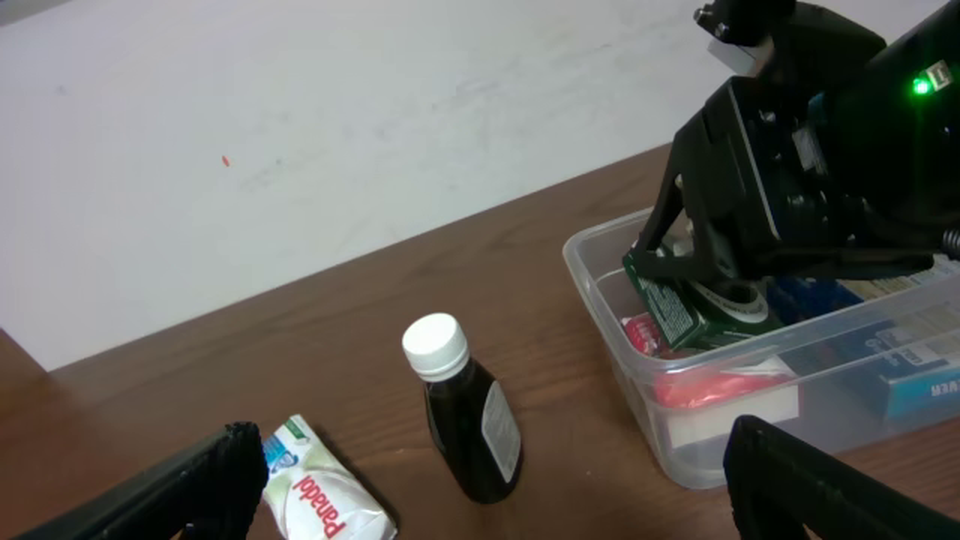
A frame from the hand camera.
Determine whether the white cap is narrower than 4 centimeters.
yes
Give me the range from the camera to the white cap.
23.8 centimeters
